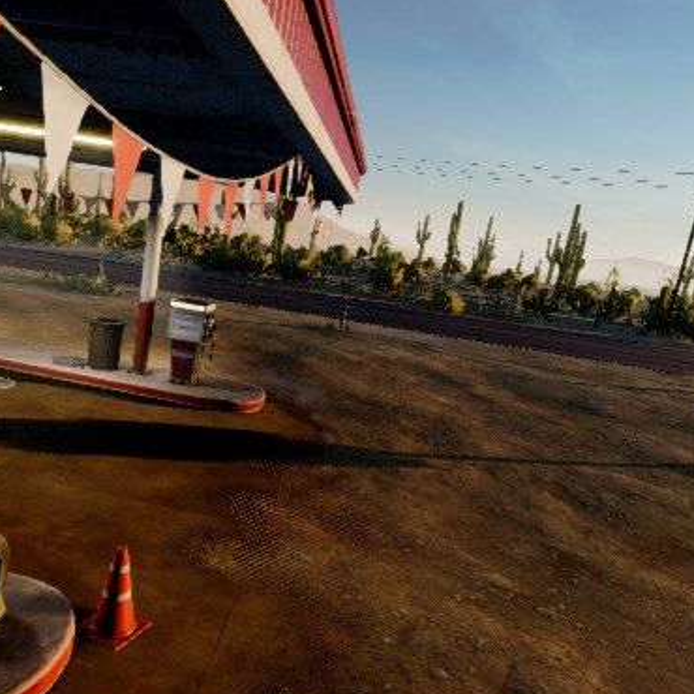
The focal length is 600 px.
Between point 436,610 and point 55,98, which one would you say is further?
point 436,610

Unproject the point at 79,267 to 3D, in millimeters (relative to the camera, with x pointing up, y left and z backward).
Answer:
(3433, 11673, -25101)

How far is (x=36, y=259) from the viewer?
83.5 feet

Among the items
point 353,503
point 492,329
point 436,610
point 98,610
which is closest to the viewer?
point 98,610

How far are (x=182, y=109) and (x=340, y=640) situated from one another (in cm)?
536

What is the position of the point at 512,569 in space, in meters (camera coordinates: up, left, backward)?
(-2.46, -1.79, -6.79)

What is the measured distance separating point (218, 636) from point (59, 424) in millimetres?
4977

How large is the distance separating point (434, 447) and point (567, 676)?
211 inches

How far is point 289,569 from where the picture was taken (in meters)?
5.94

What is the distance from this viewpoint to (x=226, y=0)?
2168 millimetres

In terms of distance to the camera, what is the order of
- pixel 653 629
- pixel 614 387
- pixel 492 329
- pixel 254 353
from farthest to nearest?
pixel 492 329 > pixel 614 387 > pixel 254 353 > pixel 653 629

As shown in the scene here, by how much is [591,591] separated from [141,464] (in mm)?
5465

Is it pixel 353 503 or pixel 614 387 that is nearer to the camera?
pixel 353 503

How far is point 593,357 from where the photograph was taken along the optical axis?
21.5 m

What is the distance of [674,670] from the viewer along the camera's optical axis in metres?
5.55

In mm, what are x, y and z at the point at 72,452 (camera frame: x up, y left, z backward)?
(-1396, 3620, -7535)

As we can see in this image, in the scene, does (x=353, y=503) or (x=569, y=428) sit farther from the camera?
(x=569, y=428)

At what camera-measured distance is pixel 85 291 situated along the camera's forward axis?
19175mm

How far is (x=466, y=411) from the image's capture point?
42.4 feet

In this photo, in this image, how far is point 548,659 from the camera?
209 inches

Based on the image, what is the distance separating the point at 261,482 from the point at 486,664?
11.9ft

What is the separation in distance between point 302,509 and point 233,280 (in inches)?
939

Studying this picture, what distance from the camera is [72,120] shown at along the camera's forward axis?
192 cm
